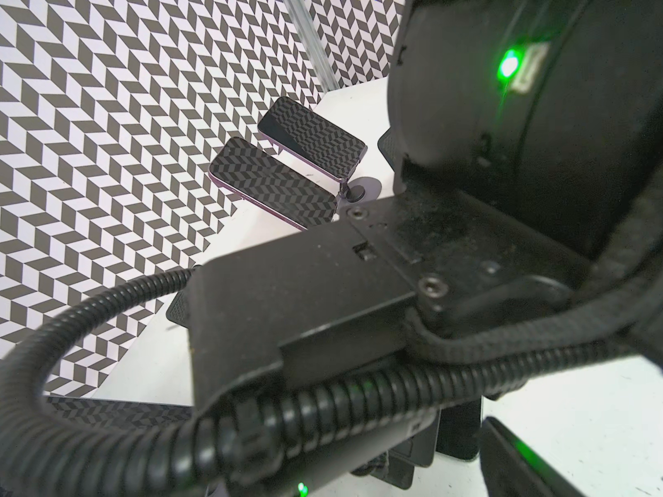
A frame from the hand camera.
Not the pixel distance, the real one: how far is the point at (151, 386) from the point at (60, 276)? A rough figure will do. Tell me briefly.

About 232 mm apart.

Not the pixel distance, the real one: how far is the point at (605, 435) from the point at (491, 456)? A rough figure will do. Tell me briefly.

About 185 mm apart.

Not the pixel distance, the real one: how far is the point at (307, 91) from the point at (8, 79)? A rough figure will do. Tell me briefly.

About 566 mm apart.

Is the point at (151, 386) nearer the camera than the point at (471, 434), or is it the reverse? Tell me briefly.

Going with the point at (471, 434).

